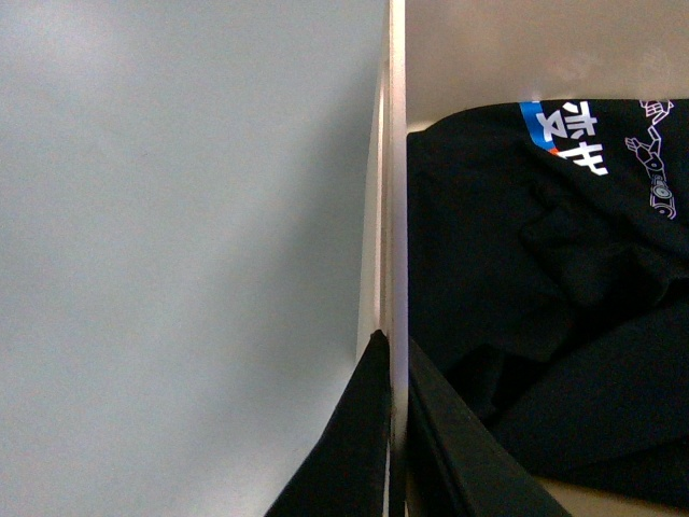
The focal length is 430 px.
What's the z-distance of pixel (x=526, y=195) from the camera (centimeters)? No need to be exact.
About 28 centimeters from the camera.
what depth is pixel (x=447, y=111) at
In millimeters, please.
Around 290 millimeters.
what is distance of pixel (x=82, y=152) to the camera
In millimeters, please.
Somewhere near 431 millimeters.
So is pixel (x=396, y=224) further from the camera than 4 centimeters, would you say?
yep
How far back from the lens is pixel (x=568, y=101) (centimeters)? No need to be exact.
Pixel (x=568, y=101) sits about 29 centimeters away.
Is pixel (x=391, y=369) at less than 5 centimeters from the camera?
nope
